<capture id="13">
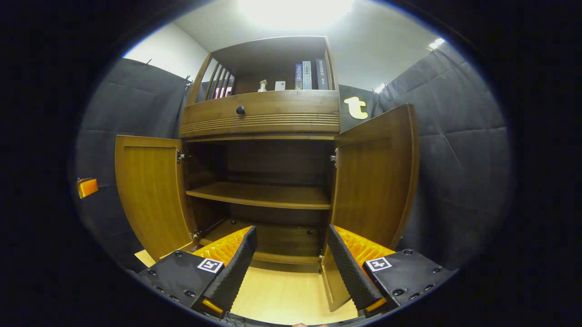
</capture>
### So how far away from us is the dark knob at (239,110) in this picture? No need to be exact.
around 0.39 metres

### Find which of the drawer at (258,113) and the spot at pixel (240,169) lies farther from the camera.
the spot at pixel (240,169)

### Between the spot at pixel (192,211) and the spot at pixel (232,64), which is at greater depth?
the spot at pixel (232,64)

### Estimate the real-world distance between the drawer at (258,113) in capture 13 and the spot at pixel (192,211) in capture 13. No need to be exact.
around 0.53 metres

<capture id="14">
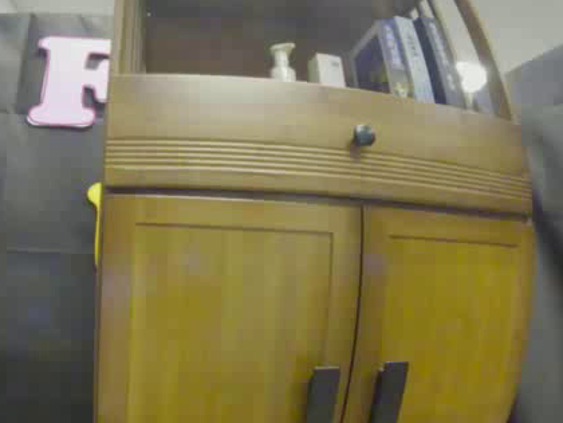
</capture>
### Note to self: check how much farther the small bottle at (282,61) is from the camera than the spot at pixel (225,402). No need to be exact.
around 0.34 metres

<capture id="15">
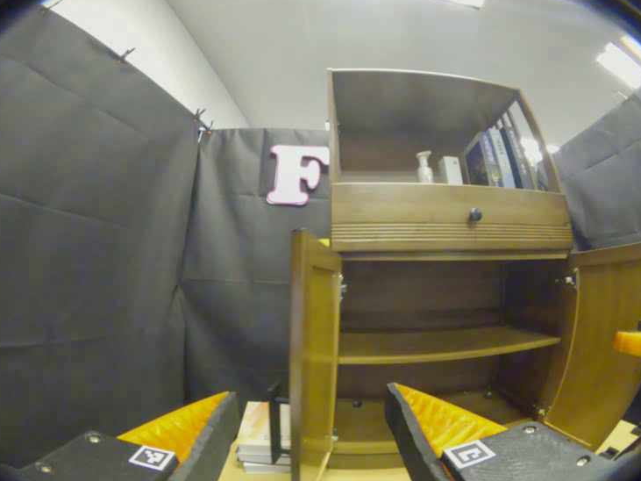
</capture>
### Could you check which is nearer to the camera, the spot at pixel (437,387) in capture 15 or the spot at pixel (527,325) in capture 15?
the spot at pixel (527,325) in capture 15

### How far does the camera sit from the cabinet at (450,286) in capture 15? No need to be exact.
around 0.84 metres

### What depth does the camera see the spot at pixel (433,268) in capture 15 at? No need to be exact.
around 0.85 metres

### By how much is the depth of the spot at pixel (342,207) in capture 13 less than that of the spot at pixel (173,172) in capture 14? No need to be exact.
0.14 metres

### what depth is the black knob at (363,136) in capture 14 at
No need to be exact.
around 0.52 metres

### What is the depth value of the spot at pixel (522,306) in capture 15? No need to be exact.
around 0.69 metres

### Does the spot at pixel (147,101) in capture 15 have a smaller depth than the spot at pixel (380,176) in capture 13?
no

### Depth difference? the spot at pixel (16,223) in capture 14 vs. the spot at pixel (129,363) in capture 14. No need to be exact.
around 0.39 metres

